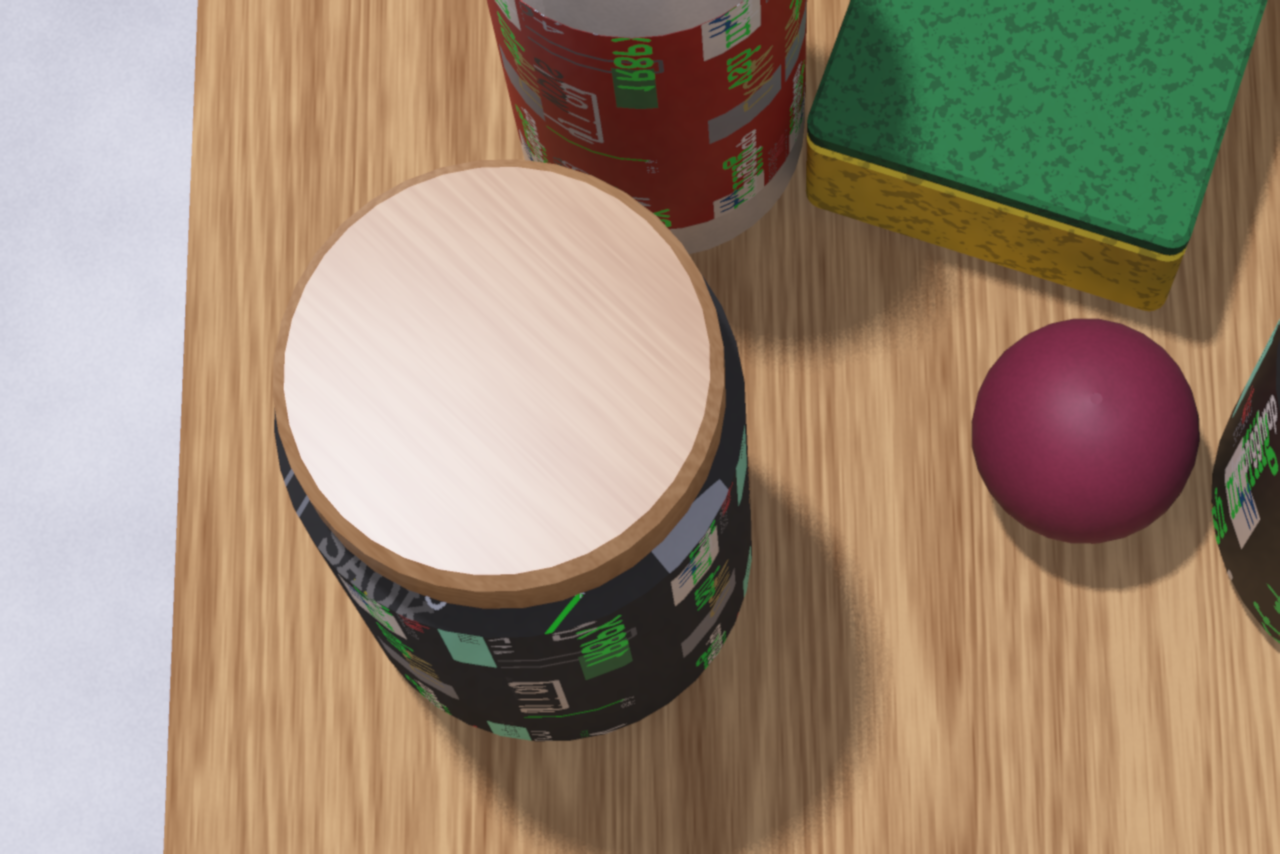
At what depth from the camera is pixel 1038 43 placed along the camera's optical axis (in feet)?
1.692

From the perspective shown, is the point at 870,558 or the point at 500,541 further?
the point at 870,558

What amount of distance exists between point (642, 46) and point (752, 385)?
0.102 meters

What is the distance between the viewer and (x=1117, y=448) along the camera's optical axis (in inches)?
19.45

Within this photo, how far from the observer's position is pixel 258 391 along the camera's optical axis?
544mm

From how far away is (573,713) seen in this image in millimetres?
494

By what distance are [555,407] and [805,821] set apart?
4.98 inches

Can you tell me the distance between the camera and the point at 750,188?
1.736ft

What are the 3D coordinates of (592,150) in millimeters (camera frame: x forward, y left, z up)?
(501, 8, 47)

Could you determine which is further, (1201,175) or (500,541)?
(1201,175)

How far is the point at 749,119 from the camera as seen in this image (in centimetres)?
49.8

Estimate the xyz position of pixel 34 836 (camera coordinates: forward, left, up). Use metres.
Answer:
(0.525, 0.109, -0.074)

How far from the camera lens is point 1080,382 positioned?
49.6cm

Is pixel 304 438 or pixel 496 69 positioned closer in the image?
pixel 304 438

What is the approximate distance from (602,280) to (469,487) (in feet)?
0.120

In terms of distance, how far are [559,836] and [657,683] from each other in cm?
4.0

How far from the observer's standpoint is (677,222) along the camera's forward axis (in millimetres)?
530
